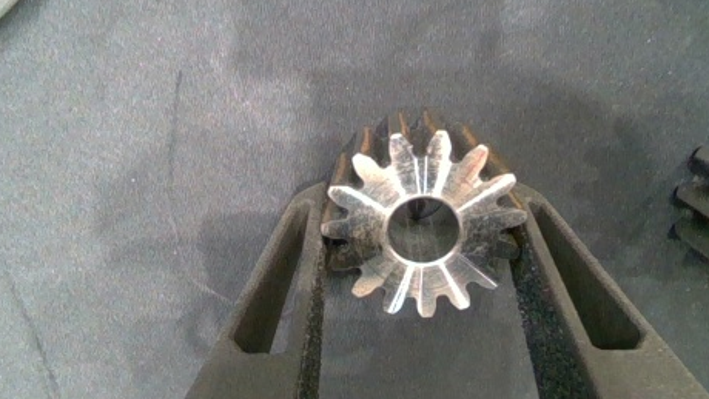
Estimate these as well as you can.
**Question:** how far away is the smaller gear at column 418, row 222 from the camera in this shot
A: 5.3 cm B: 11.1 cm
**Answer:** B

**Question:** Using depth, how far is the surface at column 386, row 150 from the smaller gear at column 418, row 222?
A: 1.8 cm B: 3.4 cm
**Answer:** A

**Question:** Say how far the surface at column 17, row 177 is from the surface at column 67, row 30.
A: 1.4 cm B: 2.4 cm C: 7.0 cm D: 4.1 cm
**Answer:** D

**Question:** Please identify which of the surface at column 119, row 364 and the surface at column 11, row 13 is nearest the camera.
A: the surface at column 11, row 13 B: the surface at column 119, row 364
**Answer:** A

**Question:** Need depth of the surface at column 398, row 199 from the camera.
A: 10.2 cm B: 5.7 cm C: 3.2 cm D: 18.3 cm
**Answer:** A

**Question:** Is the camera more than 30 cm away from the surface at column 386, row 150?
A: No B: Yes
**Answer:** A

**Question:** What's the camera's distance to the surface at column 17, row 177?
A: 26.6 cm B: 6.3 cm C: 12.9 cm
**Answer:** C

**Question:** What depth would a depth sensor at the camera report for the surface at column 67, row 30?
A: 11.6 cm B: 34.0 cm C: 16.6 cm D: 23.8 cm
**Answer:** A

